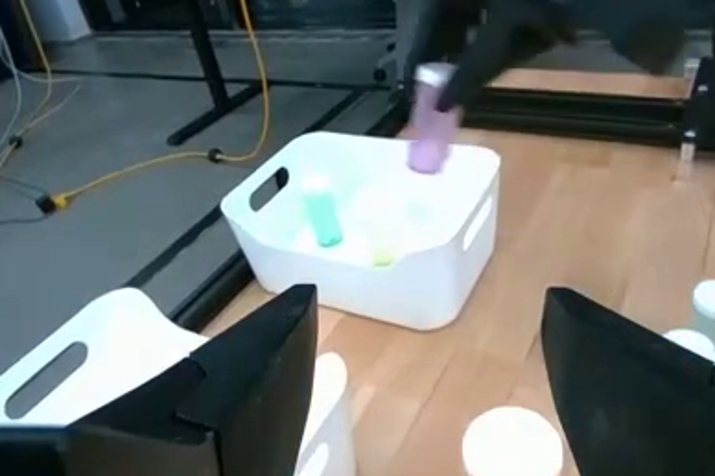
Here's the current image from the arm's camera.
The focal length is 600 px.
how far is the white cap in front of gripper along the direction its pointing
~9.9 inches.
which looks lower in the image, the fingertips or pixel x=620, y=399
Pixel x=620, y=399.
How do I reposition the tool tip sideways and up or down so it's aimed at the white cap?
0.8 inches right, 0.6 inches up.
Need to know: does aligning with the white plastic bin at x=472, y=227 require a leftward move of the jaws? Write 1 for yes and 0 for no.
0
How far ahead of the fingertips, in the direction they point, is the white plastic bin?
~12.2 inches.
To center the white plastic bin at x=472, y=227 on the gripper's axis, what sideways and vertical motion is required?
2.2 inches right, 4.0 inches down.
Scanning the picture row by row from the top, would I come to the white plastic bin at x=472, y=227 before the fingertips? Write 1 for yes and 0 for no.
1.
